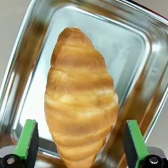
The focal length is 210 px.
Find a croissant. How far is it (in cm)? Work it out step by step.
Pixel: (79, 98)
Edge pixels: (44, 101), (118, 101)
Size in pixels = 118 - 44 = 74 px
Physical size ~ 6.6 cm
Depth = focal length * physical size / size in pixels = 210 * 6.6 / 74 = 18.7 cm
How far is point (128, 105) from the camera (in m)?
0.215
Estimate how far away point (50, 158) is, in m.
0.220
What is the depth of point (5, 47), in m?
0.204
